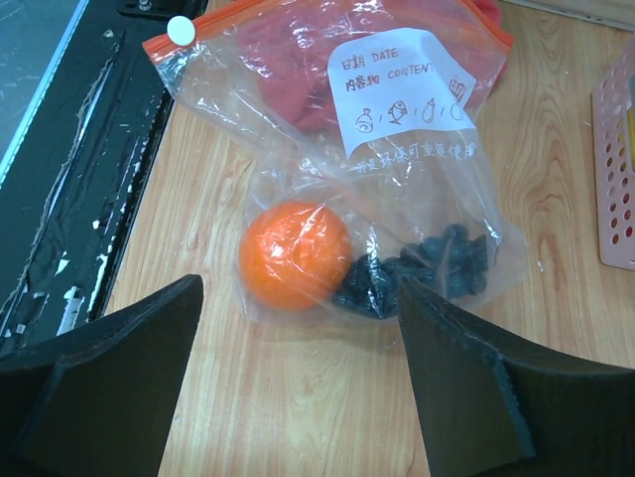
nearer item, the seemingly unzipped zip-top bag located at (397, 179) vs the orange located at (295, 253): the seemingly unzipped zip-top bag
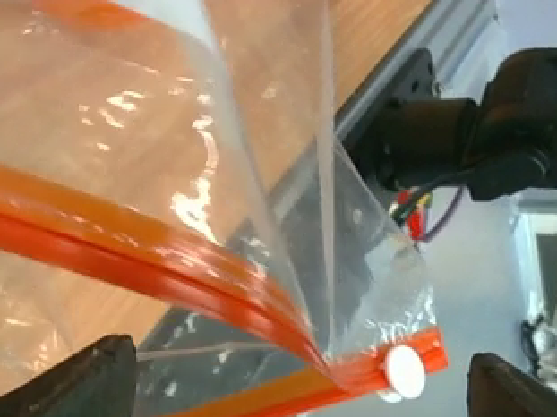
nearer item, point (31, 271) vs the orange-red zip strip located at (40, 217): the orange-red zip strip located at (40, 217)
